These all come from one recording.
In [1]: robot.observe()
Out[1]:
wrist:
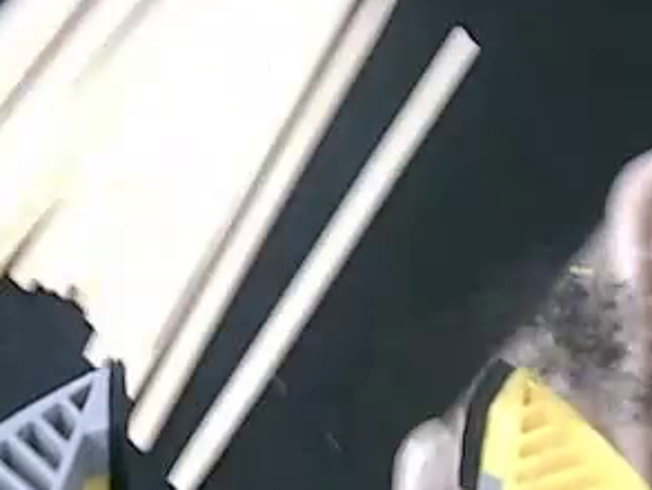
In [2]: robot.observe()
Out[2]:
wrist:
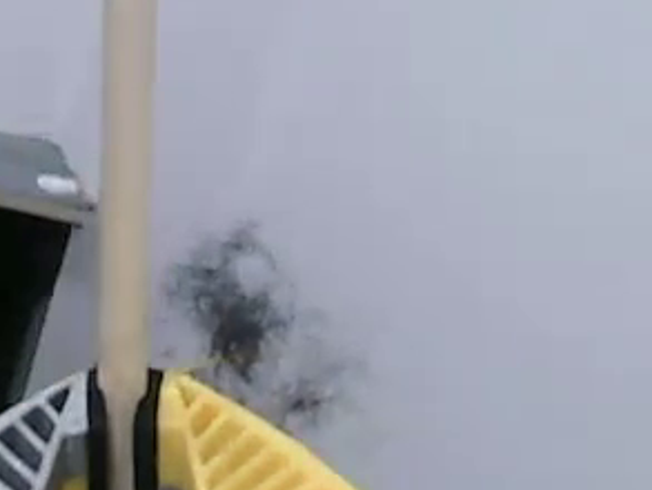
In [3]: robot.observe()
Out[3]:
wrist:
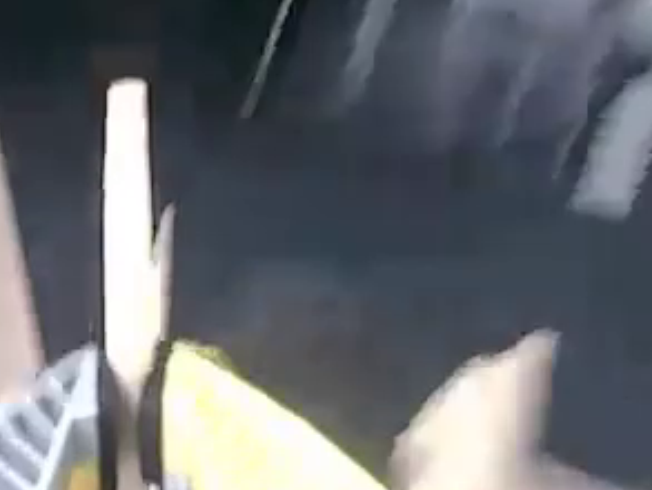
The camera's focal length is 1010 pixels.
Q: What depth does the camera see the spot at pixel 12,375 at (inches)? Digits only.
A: 13.9
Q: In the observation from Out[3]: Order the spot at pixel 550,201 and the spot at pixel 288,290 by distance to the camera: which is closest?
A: spot at pixel 288,290
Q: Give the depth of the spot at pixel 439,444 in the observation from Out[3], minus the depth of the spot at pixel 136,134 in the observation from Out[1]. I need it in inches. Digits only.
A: 2.7
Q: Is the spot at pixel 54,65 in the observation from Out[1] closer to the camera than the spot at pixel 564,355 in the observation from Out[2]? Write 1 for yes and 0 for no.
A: 1
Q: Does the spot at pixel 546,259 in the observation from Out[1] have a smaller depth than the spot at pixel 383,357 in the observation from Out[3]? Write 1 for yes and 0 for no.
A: 1
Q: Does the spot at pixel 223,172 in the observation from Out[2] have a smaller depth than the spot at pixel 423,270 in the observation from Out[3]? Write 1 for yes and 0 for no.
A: 0
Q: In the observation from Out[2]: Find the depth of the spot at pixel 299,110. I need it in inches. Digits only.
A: 65.7
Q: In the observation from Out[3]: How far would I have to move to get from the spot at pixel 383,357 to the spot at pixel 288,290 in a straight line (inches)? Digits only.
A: 1.8
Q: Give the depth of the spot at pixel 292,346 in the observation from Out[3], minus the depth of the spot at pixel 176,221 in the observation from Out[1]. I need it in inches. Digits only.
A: 3.2
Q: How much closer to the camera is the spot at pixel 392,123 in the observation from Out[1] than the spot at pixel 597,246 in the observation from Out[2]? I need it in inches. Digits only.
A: 31.3
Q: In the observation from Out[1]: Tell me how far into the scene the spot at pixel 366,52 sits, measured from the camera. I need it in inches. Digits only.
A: 14.2
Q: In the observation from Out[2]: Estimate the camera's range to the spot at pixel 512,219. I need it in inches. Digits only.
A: 49.3
